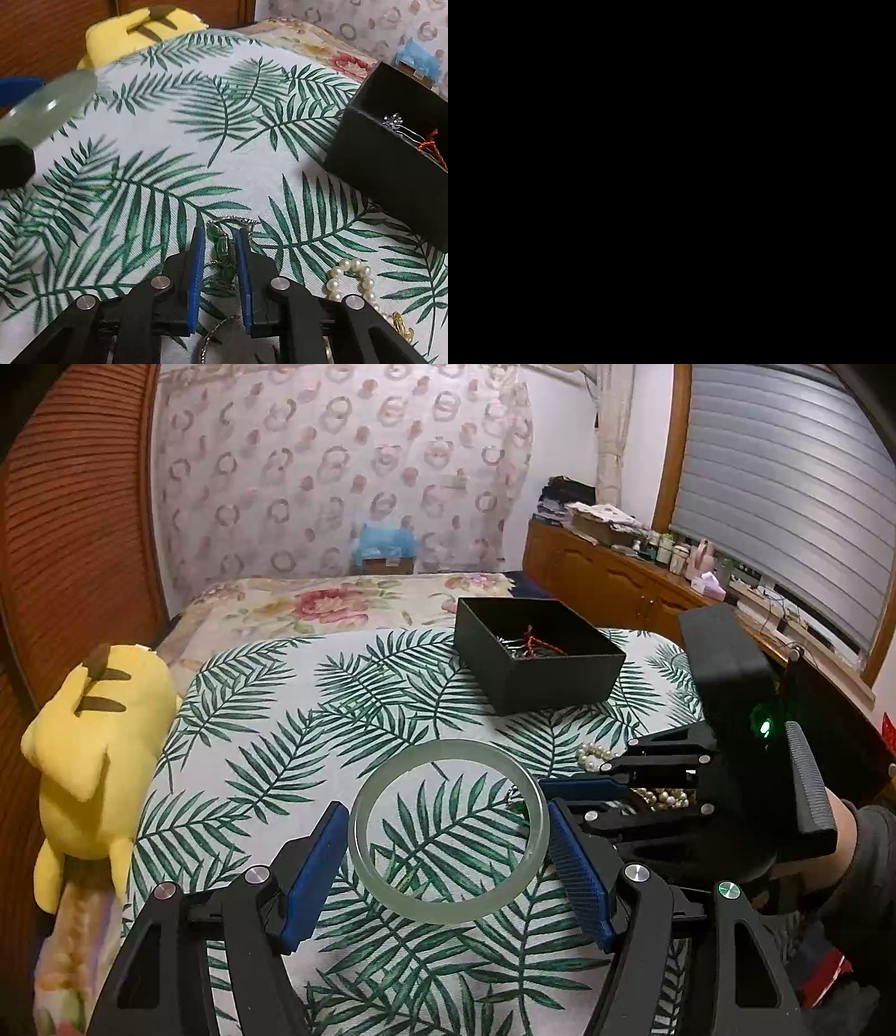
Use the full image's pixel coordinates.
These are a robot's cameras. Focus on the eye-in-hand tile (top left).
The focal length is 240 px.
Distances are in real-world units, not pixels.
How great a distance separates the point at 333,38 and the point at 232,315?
1.44m

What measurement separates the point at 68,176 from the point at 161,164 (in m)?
0.08

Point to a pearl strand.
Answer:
[345,264]

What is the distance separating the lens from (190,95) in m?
0.22

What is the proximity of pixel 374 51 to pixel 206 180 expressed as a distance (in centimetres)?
204.7

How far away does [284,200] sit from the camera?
6.03 inches

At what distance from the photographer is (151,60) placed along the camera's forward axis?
27.6cm

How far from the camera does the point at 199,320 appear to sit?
0.354 feet

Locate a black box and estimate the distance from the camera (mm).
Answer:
[407,163], 113 mm

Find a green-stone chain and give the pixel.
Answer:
[224,249]

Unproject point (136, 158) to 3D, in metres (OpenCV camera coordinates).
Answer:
(-0.065, -0.017, 0.173)

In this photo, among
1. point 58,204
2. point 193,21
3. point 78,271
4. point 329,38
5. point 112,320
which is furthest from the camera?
point 329,38

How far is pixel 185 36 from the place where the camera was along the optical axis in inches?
12.95

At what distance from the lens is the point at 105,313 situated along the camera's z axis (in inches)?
2.59

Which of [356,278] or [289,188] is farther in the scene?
[289,188]

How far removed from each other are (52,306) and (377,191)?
0.22m

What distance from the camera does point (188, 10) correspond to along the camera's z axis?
838 millimetres

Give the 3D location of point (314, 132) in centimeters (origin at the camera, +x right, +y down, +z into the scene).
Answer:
(7.7, -4.1, 19.3)

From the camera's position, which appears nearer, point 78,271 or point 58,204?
point 78,271

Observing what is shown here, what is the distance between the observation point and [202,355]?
97 mm
